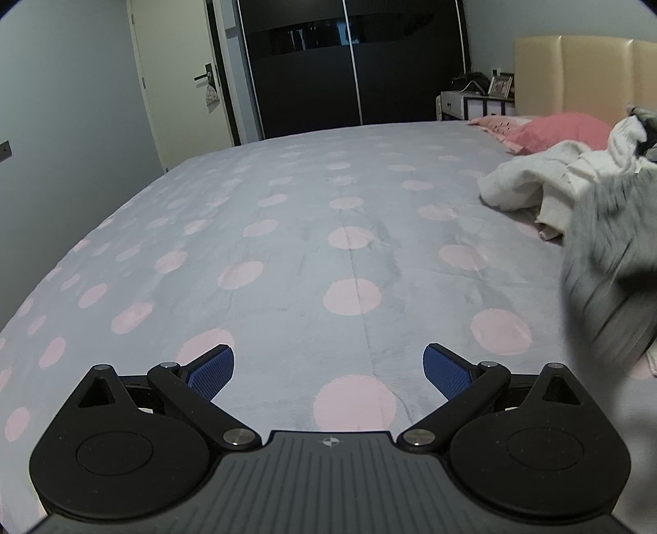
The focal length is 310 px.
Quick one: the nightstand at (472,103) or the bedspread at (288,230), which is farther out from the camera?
The nightstand.
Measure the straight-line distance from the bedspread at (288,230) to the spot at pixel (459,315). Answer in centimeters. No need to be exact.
33 cm.
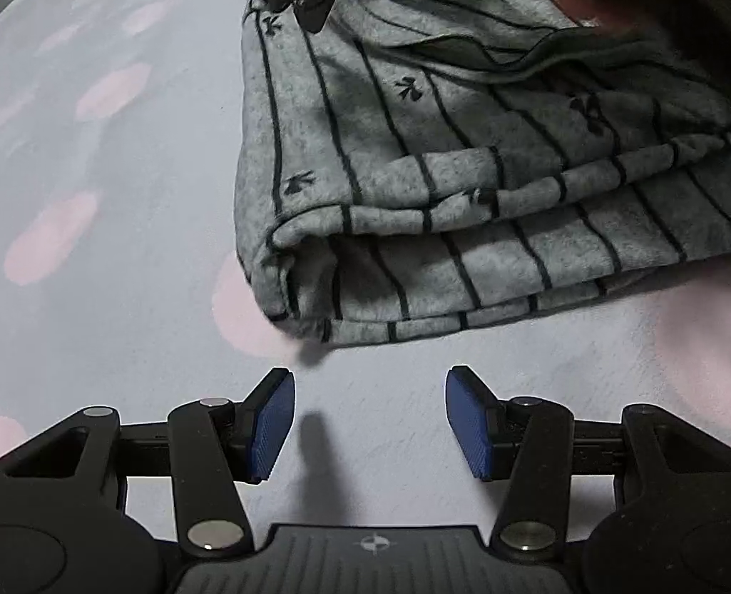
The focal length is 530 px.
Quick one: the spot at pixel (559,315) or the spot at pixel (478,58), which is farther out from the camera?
The spot at pixel (478,58).
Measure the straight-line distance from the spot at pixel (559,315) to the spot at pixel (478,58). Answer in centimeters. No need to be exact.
12 cm.
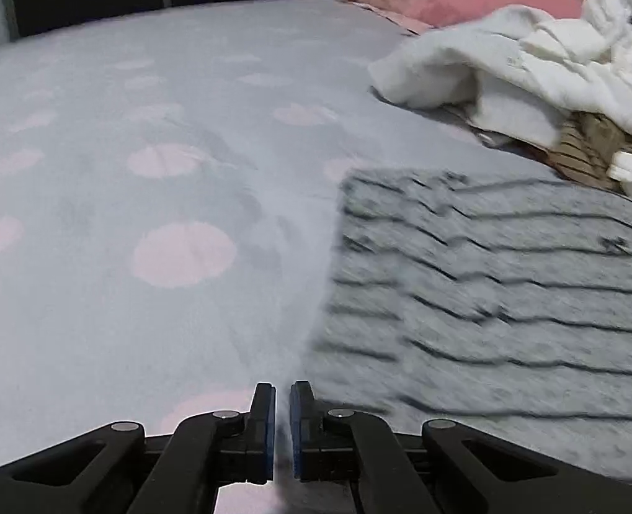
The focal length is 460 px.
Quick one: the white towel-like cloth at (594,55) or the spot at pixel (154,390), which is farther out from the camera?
The white towel-like cloth at (594,55).
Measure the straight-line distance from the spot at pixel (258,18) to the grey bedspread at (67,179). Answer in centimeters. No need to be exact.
88 cm.
